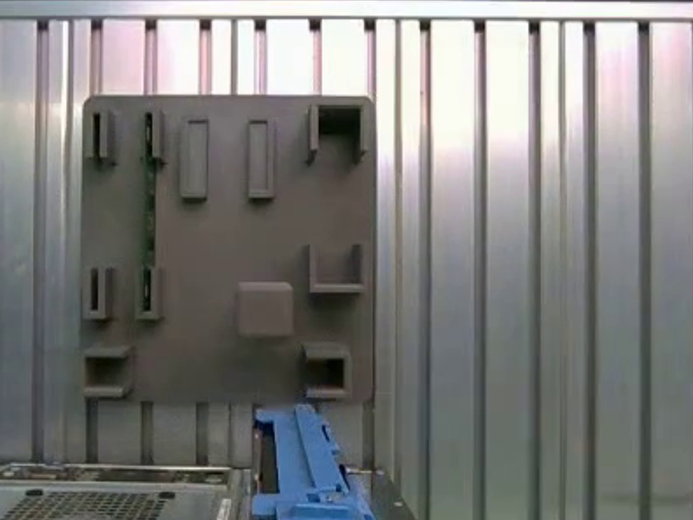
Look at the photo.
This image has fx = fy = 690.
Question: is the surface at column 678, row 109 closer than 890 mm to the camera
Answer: yes

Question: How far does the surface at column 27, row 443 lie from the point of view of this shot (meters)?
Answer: 0.470

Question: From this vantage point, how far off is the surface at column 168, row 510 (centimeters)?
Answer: 38.2

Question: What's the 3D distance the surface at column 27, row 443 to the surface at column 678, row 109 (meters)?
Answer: 0.529

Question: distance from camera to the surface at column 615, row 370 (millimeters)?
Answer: 519

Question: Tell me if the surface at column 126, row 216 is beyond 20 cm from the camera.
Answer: yes

